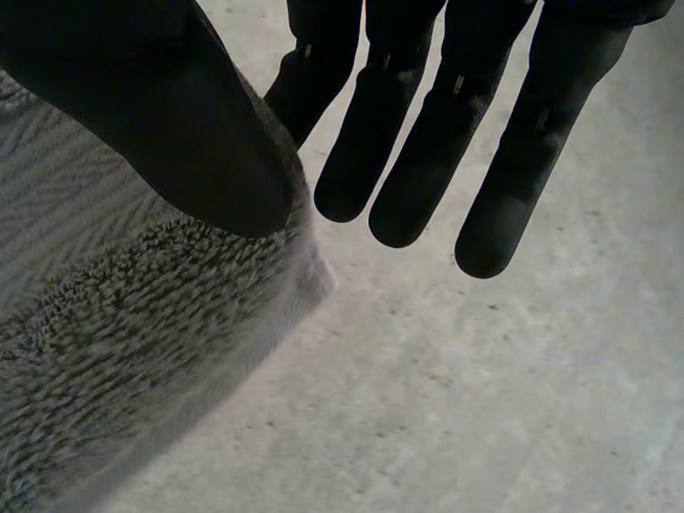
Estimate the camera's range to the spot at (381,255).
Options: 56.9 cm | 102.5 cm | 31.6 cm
56.9 cm
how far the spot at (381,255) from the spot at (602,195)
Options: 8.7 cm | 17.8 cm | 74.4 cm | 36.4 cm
36.4 cm
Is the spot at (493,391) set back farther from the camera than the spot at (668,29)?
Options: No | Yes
No
